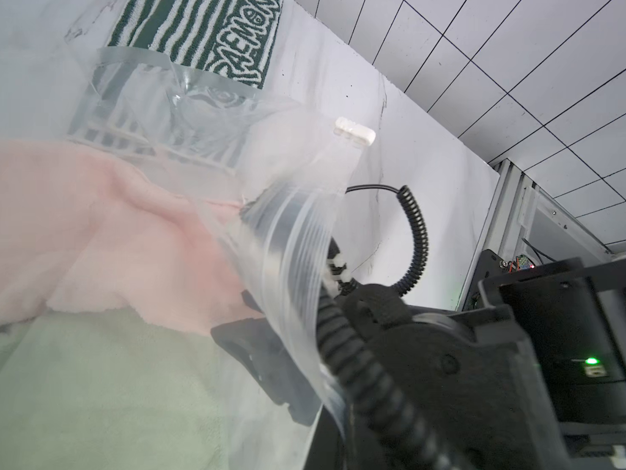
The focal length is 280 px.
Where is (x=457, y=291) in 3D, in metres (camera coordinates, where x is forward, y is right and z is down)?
(0.412, 0.216, 0.079)

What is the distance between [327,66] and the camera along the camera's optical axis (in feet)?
1.507

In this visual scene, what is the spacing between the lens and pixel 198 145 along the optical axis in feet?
1.221

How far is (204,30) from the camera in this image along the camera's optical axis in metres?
0.399

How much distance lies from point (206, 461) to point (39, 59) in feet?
1.458

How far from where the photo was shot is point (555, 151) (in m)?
0.459

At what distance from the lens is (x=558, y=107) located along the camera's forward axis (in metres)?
0.413

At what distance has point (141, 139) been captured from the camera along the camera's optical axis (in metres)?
0.350

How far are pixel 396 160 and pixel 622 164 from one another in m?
0.361

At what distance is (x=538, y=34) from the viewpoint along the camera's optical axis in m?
0.367

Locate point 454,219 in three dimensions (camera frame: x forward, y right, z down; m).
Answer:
(0.450, 0.233, -0.024)

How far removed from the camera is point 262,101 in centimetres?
40.6

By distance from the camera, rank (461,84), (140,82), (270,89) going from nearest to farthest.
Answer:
(140,82)
(270,89)
(461,84)

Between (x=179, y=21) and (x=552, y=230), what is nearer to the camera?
(x=179, y=21)

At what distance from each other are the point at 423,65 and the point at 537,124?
21.0cm

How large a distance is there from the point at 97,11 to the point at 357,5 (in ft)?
1.236

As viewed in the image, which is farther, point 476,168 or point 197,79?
point 476,168
